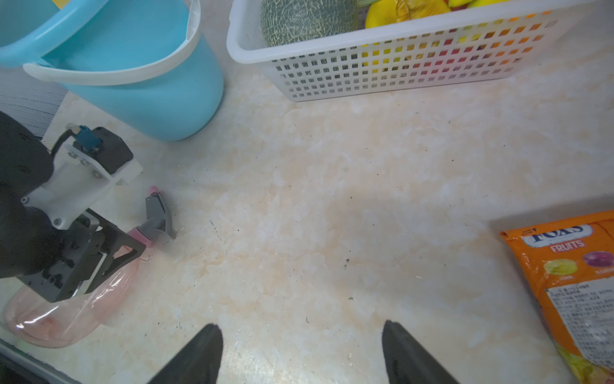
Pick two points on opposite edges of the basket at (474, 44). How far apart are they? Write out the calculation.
True span ~ 30.5 cm
Edges: (228, 50), (543, 50)
Span in the image = 543 - 228 = 315 px
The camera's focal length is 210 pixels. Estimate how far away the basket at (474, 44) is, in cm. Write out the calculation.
Distance = focal length * true span / span in the image = 210 * 30.5 / 315 = 20.3 cm
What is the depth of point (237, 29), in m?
0.24
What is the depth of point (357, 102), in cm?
28.7
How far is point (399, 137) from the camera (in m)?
0.26
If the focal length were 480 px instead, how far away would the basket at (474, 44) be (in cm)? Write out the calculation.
Distance = focal length * true span / span in the image = 480 * 30.5 / 315 = 46.5 cm
